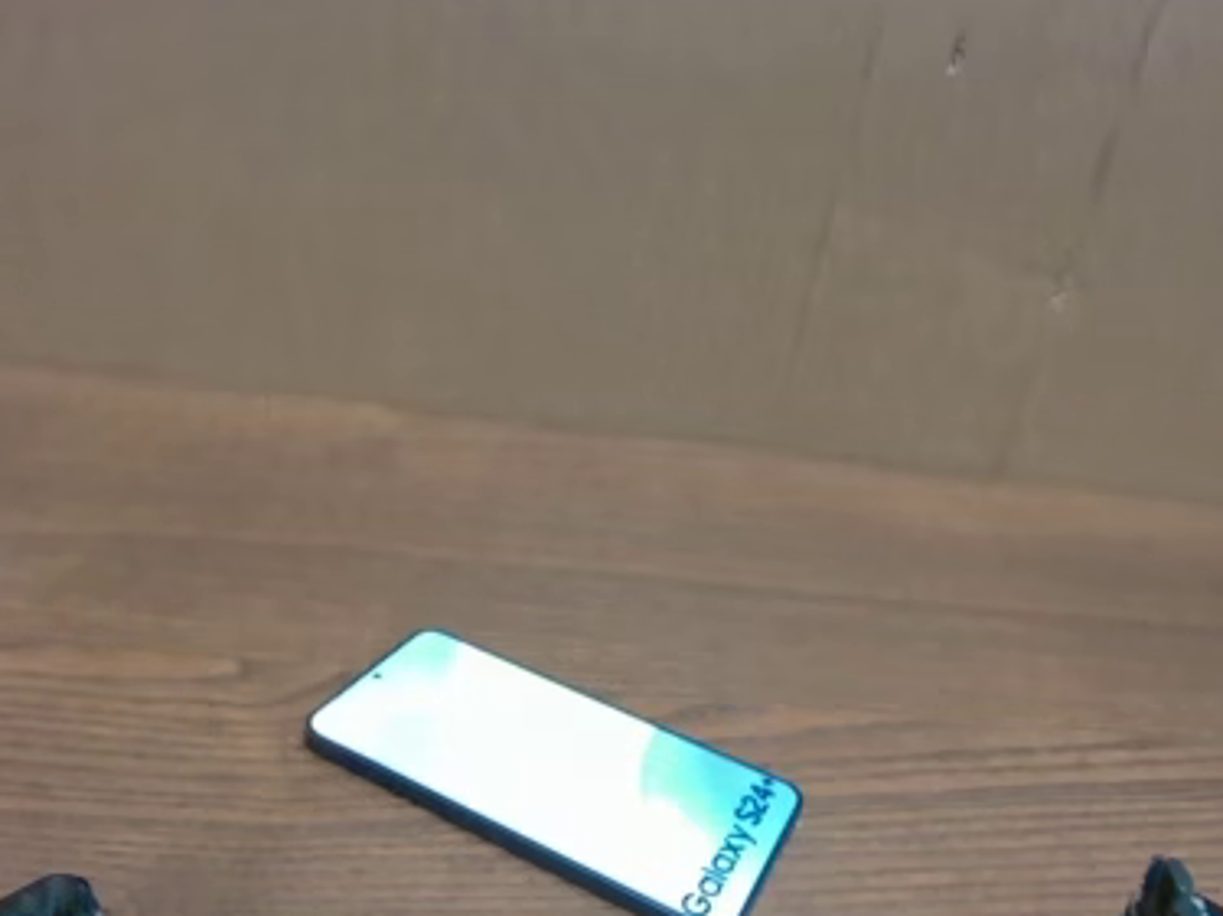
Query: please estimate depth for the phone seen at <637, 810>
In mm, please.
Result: About 342 mm.
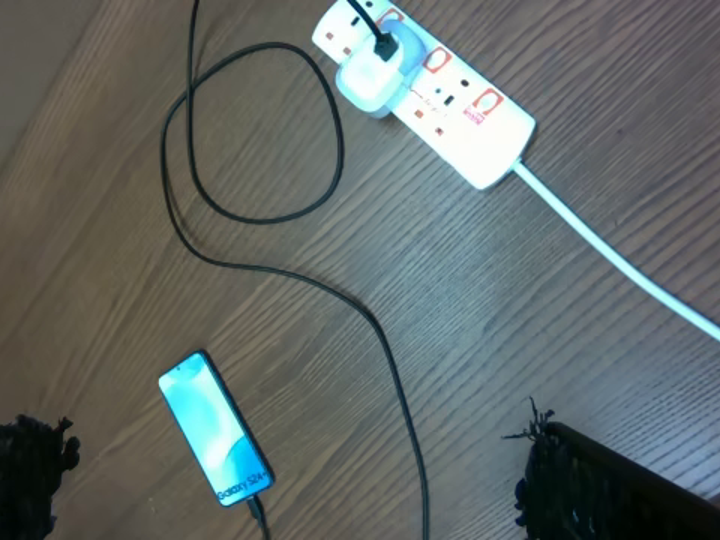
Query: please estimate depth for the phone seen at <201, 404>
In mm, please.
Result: About 524 mm.
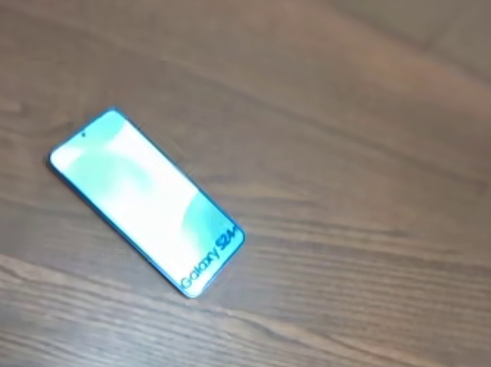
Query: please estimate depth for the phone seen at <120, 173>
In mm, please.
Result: About 380 mm.
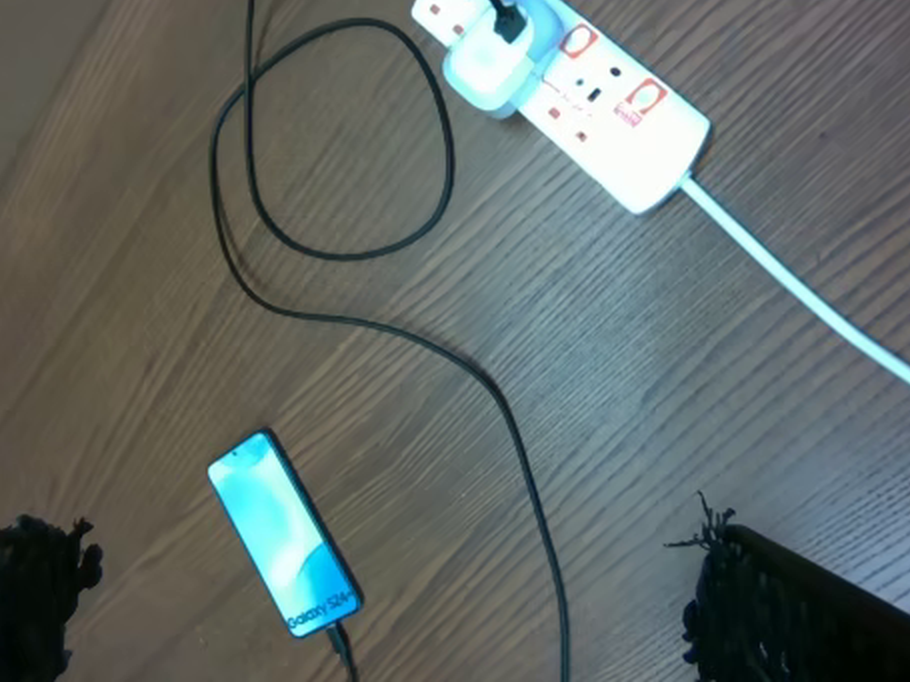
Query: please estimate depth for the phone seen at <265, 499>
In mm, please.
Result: About 524 mm.
